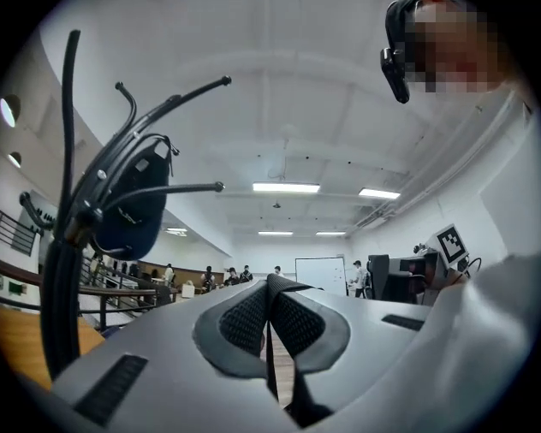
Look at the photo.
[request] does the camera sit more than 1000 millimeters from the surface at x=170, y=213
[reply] Yes.
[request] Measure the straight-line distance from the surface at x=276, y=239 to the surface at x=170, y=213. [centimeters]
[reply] Around 445.0 centimeters.
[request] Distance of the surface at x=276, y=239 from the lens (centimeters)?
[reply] Around 561.5 centimeters.
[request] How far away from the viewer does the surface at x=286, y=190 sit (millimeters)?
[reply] Around 2344 millimeters.
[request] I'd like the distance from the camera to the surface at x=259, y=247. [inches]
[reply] Around 211.3 inches.
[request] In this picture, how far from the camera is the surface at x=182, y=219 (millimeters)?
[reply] Around 1977 millimeters.
